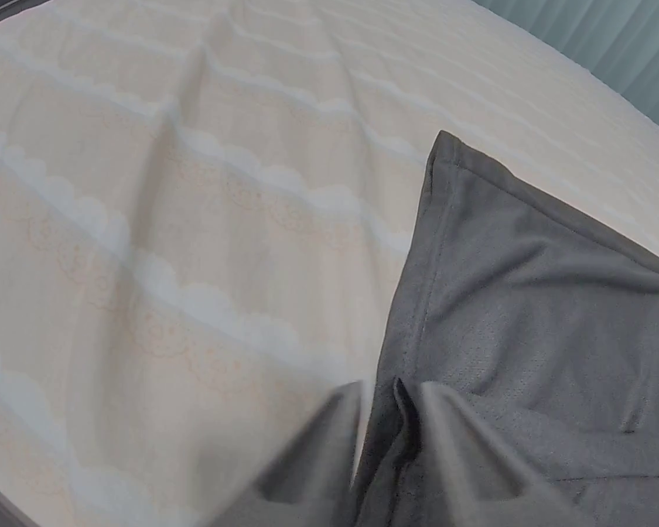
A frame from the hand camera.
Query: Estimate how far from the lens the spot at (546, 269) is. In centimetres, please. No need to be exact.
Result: Approximately 15 centimetres.
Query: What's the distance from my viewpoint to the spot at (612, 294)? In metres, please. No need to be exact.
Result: Approximately 0.15 metres.
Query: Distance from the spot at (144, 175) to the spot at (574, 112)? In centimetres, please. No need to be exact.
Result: Approximately 57 centimetres.
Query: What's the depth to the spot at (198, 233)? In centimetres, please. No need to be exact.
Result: Approximately 14 centimetres.
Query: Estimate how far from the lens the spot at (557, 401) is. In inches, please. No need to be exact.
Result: Approximately 4 inches.
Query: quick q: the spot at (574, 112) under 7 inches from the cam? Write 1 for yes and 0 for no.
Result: 0
